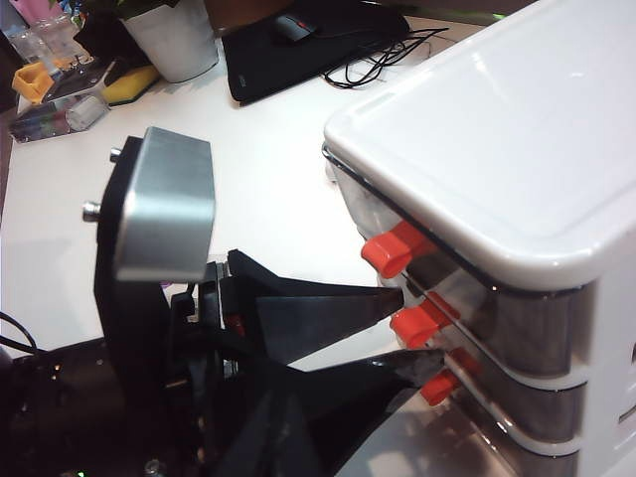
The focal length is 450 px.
Input: What's the depth of point 508,245 in this frame?
Output: 119 mm
Input: What's the depth of point 422,332 in this frame?
Output: 202 mm
Input: What's the depth of point 215,412 in this frame?
Output: 145 mm
Input: What's the depth of point 359,340 in this frame?
Output: 306 mm
Input: What's the depth of point 502,142 in this frame?
Output: 154 mm
Input: What's the depth of point 267,450 in this frame?
Output: 84 mm
Input: How far does point 398,153 lie from the point of view of this shot?
Output: 169 mm
Input: how far apart point 502,142 and point 422,332
Output: 90 mm
